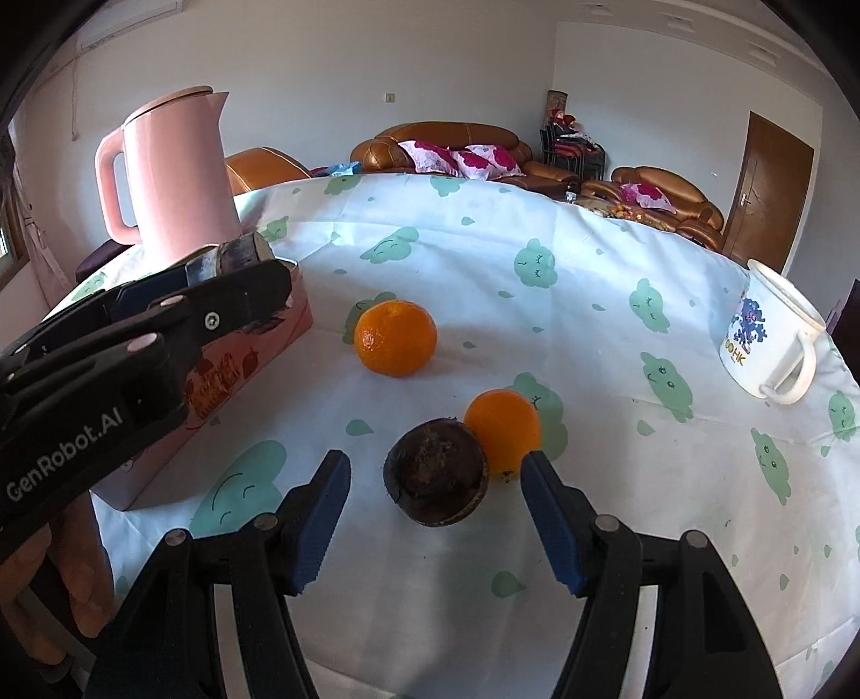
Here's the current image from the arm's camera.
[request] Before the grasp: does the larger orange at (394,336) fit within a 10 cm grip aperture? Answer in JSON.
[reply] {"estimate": true}
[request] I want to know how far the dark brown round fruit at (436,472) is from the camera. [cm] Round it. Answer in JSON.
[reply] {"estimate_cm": 11}
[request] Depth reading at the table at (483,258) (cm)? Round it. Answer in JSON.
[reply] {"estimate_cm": 31}
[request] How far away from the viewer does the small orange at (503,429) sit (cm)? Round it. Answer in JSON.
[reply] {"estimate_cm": 13}
